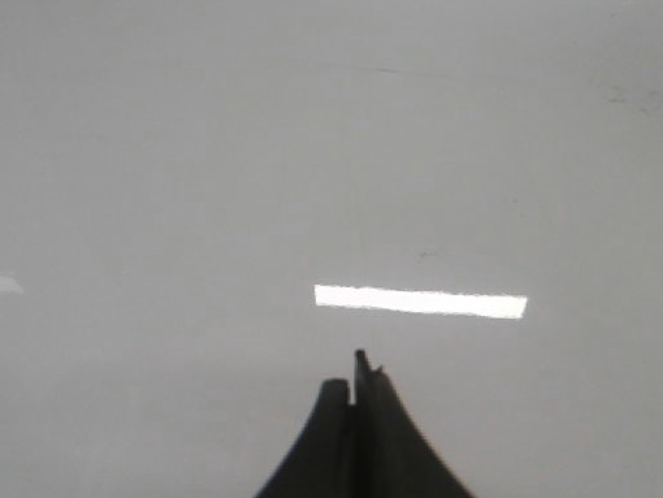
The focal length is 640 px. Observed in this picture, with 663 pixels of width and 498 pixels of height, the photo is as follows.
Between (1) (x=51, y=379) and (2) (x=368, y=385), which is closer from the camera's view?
(2) (x=368, y=385)

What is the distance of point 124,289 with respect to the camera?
33.5cm

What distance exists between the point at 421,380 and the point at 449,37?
18.2 centimetres

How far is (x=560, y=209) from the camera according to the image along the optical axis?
0.327m

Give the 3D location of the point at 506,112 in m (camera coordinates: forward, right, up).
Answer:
(0.337, 0.092, 0.072)

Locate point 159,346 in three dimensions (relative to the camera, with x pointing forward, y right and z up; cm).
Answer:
(32.9, -8.8, -5.0)

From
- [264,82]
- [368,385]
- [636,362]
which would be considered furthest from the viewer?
[264,82]

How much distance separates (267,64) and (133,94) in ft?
0.243

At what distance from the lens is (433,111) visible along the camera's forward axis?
0.339 m

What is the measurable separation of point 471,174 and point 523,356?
0.096m

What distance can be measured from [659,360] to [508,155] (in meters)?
0.126

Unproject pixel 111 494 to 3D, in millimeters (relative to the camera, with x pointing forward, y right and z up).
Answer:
(320, -108, -121)

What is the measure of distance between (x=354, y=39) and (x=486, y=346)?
17.7 cm

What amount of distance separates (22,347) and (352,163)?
0.194m

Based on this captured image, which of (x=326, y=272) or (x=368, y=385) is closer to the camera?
(x=368, y=385)

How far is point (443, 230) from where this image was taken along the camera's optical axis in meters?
0.329

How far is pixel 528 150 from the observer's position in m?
0.333

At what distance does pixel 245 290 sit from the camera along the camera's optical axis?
33.1 centimetres

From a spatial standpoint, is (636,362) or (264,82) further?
(264,82)

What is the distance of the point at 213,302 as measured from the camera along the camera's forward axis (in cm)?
33.1

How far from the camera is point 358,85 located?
34.4cm

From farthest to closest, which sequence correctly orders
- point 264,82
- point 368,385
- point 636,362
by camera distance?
point 264,82, point 636,362, point 368,385

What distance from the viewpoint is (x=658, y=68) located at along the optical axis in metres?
0.335
